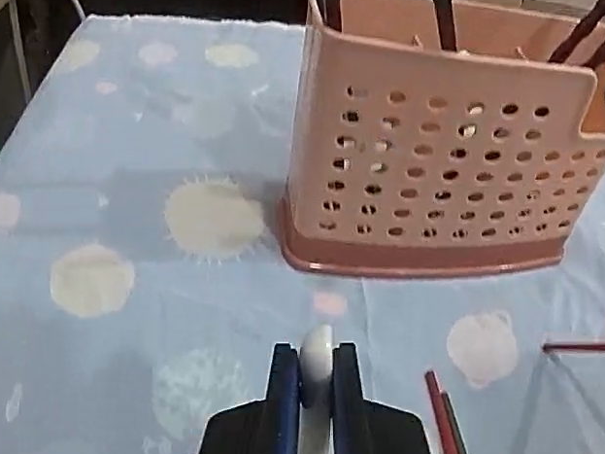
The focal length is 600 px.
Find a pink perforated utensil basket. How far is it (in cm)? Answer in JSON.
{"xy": [428, 158], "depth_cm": 29.0}
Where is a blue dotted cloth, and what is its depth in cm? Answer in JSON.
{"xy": [116, 295], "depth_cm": 30.6}
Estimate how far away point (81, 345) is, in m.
0.282
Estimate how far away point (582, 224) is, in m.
0.397
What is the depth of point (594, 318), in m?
0.333
